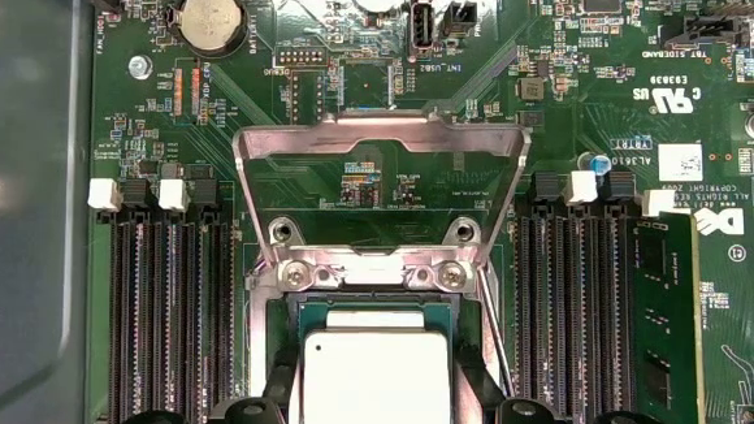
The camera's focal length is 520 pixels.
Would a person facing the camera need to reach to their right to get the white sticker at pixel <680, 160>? no
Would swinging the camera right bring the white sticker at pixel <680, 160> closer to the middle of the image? yes
